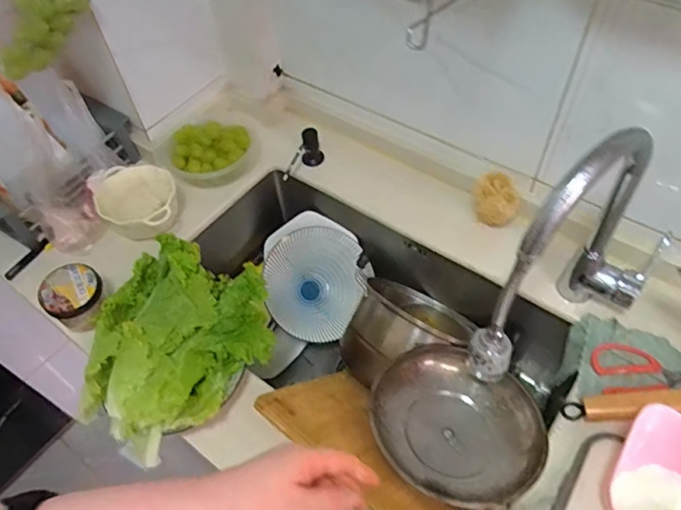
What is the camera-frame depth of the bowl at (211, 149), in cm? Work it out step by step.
Opposite edges: (164, 152), (258, 152)
True size across the line of sight ≈ 16.6 cm
Apparent size = 258 - 164 = 94 px
Focal length ≈ 520 px
Depth = focal length · true size / apparent size = 520 · 16.6 / 94 = 91.8 cm
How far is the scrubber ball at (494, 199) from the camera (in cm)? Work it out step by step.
Opposite edges: (496, 171), (496, 227)
True size across the line of sight ≈ 8.8 cm
Apparent size = 227 - 171 = 56 px
Depth = focal length · true size / apparent size = 520 · 8.8 / 56 = 81.7 cm
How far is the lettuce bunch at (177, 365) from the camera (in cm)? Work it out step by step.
Opposite edges: (261, 267), (115, 440)
True size across the line of sight ≈ 28.8 cm
Apparent size = √((261 - 115)² + (440 - 267)²) = 226 px
Depth = focal length · true size / apparent size = 520 · 28.8 / 226 = 66.3 cm
